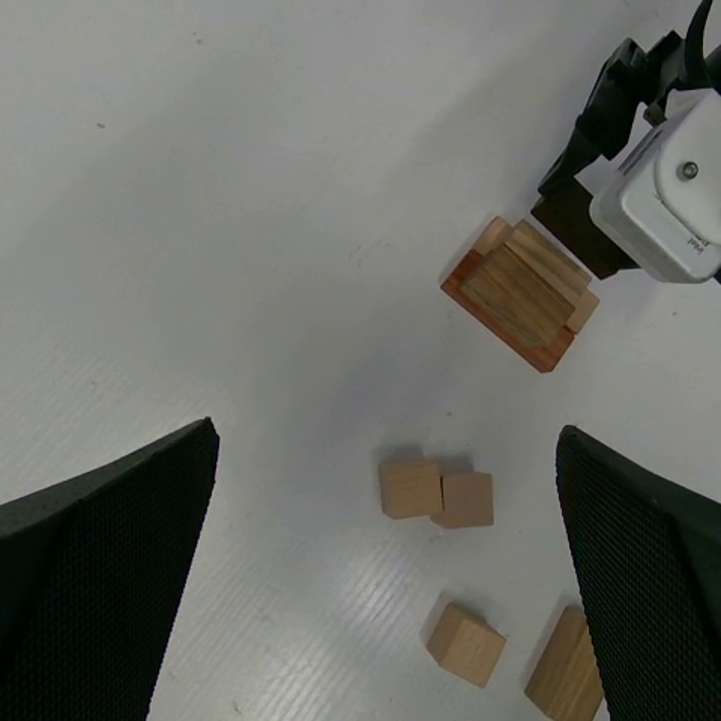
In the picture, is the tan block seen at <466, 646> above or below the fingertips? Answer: Below.
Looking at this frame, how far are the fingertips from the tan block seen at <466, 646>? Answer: 0.229 m.
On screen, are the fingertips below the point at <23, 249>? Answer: Yes.
